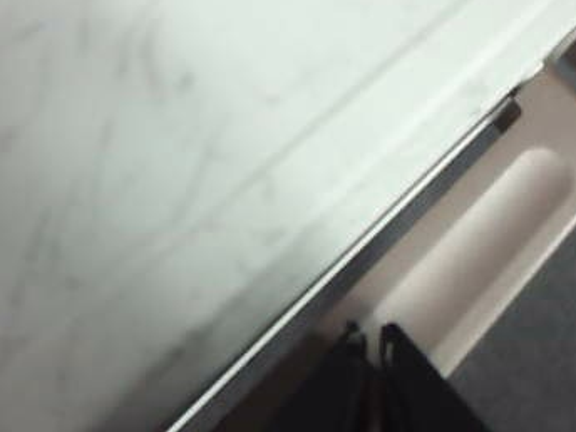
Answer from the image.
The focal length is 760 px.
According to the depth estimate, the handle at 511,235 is 13.6 centimeters from the camera.
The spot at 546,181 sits 14.1 centimeters from the camera.
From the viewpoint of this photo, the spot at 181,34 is 12.9 centimeters away.
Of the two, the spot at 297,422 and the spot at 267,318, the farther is the spot at 267,318.
